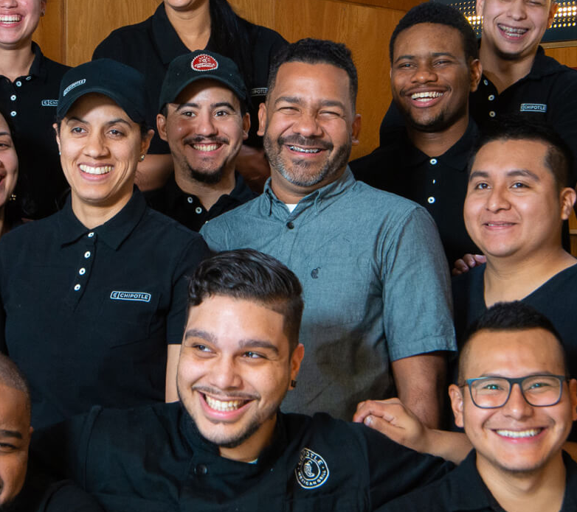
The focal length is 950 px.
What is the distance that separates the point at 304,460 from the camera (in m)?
1.90

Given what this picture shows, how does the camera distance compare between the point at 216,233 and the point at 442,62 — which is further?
the point at 442,62

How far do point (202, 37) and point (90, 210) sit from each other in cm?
108

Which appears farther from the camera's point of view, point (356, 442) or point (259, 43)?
point (259, 43)

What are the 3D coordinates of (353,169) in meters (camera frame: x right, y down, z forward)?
(0.21, -0.28, 3.05)

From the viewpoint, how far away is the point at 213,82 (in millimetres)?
2794

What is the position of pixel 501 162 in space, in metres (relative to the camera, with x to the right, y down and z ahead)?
(0.51, -0.22, 2.25)

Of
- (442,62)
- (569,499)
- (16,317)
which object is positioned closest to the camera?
(569,499)

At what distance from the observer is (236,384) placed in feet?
5.85

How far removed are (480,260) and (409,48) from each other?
2.47 feet

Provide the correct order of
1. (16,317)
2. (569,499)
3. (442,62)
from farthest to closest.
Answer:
(442,62) > (16,317) > (569,499)

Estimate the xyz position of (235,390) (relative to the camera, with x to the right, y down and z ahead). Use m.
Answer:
(-0.10, 0.25, 1.79)

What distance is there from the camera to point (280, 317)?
73.3 inches

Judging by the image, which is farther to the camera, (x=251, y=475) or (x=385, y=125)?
(x=385, y=125)

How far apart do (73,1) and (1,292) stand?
7.97 feet

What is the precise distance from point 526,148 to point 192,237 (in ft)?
2.69

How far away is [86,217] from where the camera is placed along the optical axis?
2.25 meters

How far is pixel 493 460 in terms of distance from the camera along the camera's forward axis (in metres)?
1.78

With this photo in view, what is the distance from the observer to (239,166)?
3.12 meters

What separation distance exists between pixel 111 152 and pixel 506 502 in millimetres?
1177

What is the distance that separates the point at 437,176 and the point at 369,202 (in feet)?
1.92

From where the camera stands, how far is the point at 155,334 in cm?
211

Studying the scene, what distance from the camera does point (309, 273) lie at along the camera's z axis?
226 cm
